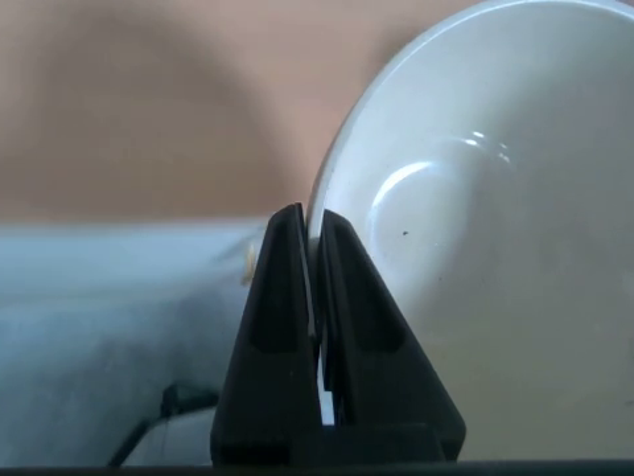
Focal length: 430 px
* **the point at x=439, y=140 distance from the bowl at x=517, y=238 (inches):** 2.0
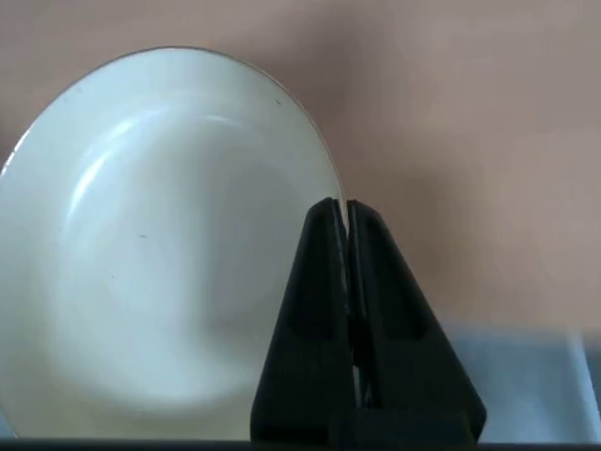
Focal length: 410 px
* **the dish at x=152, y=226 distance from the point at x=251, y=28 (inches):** 6.6
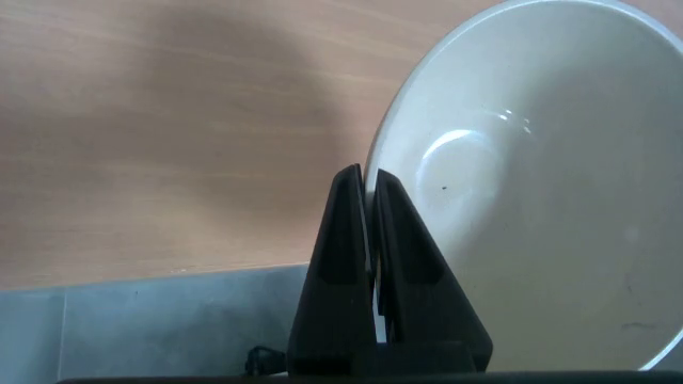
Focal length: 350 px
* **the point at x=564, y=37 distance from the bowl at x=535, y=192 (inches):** 2.8
